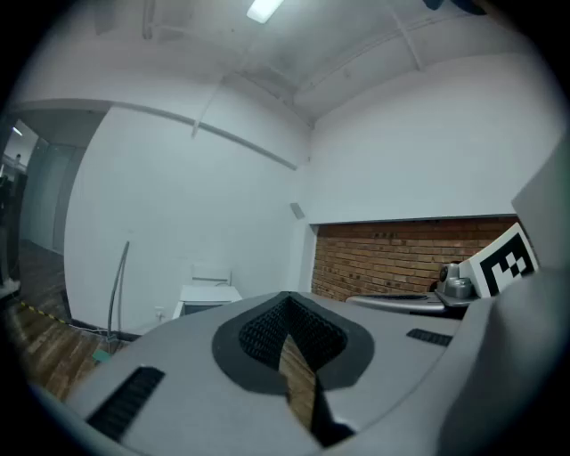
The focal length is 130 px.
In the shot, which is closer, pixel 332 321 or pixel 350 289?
pixel 332 321

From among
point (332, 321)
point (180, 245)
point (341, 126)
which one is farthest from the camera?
point (341, 126)

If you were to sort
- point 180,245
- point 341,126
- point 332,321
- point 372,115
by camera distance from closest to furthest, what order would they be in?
point 332,321 < point 180,245 < point 372,115 < point 341,126

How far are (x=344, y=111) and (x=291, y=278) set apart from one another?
88.58 inches

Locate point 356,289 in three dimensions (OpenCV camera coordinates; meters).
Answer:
(0.649, 0.579, 1.106)

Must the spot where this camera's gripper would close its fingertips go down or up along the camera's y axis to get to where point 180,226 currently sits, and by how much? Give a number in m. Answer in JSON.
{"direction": "up", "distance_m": 0.055}

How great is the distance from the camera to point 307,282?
1527 millimetres

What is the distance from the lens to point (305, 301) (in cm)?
8.9

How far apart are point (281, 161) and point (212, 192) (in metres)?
0.872

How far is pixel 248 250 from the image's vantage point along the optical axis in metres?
1.269

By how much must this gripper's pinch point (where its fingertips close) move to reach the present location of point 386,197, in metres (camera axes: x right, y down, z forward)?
(0.806, -0.295, 0.827)

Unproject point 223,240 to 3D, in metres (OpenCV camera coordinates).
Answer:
(-0.559, 0.125, 1.132)

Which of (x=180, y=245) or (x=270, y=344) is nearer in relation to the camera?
(x=270, y=344)

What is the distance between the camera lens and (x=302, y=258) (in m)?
1.486

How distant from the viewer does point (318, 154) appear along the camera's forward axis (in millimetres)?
1622

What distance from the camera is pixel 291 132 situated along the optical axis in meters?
1.561

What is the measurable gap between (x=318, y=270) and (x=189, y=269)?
4.282 feet

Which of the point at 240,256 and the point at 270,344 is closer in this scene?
the point at 270,344

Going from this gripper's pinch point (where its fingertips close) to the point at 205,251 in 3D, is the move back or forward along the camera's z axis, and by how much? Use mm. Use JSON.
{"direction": "forward", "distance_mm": 924}

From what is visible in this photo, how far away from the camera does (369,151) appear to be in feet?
3.589

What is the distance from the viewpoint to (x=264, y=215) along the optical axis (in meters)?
1.385

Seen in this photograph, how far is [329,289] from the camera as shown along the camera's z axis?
1.323m

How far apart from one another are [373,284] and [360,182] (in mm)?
935

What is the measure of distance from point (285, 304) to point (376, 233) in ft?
4.145

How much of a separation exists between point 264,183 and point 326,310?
143.3 centimetres

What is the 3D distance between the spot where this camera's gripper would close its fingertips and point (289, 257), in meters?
1.493

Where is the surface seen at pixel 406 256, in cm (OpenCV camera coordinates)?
(93.9, 23.6, 83.9)
